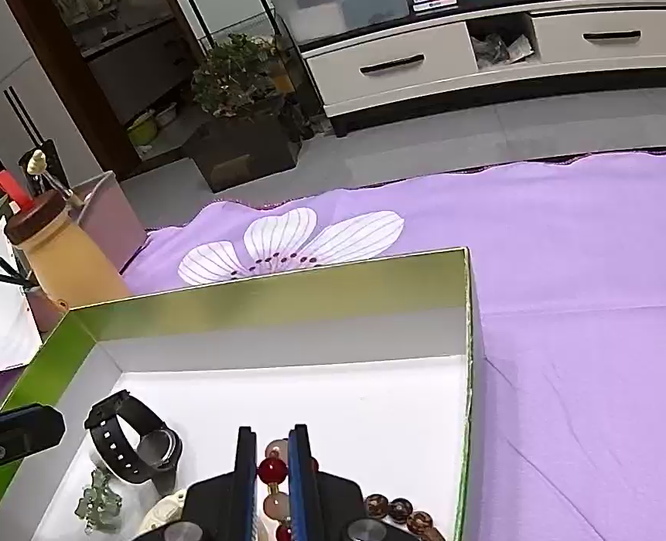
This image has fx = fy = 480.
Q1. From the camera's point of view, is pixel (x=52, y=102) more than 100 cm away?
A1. yes

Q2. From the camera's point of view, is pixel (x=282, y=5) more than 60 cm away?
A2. yes

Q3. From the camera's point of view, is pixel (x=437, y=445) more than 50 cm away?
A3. no

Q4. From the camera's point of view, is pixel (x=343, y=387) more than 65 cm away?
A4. no

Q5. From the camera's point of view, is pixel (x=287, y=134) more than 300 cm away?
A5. no

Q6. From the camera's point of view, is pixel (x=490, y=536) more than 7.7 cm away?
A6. yes

